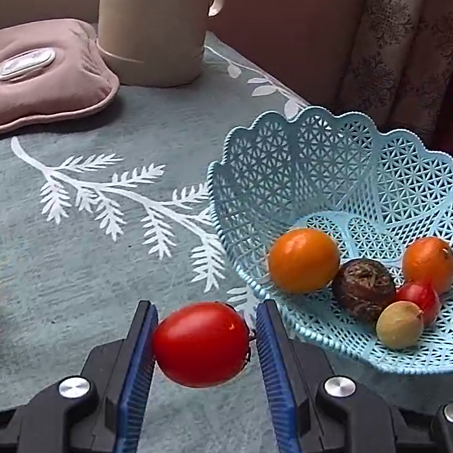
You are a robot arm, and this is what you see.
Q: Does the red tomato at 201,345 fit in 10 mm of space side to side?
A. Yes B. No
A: B.
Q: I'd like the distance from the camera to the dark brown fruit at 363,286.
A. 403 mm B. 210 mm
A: B.
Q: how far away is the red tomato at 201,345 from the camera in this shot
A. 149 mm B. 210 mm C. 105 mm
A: C.
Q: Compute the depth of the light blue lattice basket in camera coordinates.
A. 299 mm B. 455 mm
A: A.
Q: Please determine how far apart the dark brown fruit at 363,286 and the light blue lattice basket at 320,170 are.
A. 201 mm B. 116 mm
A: B.
